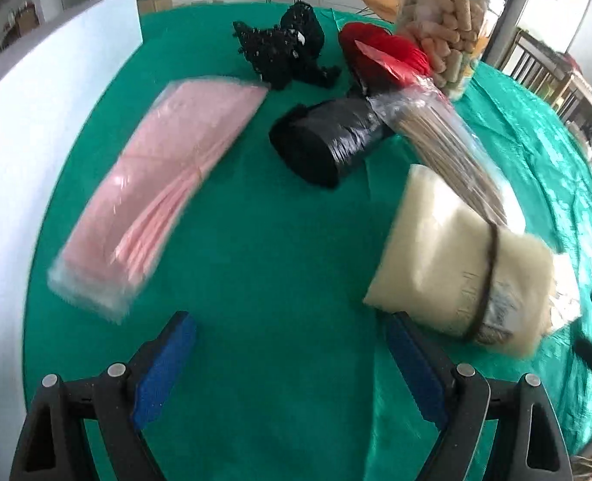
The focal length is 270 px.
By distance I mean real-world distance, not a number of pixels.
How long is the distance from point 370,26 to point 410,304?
0.866 ft

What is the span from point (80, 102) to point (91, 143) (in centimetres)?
4.9

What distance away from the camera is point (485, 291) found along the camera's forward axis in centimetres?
10.4

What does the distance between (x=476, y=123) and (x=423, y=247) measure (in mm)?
233

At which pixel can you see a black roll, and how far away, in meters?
(325, 142), 0.132 meters

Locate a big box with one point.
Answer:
(5,140)

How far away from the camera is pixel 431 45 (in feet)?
0.618

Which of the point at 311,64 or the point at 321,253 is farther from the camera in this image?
the point at 311,64

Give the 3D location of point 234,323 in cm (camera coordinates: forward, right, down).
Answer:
(11.5, -2.8, 3.8)

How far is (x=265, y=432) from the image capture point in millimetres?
93

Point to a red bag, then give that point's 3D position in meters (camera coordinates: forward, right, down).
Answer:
(385, 55), at (0.164, 0.071, -0.145)

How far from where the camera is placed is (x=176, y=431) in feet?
0.285

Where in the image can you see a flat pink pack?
[165, 187]

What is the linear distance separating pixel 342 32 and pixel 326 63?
1.77 inches

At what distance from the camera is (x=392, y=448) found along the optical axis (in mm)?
92

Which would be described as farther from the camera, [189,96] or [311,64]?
[311,64]

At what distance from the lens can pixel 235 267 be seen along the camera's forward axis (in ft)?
0.417

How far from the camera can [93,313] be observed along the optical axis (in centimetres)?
10.4

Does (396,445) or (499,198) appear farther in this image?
(499,198)

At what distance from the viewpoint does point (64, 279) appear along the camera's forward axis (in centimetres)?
10.2

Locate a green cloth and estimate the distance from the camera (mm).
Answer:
[286, 248], 135 mm

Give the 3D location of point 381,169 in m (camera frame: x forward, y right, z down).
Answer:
(0.168, 0.057, -0.047)
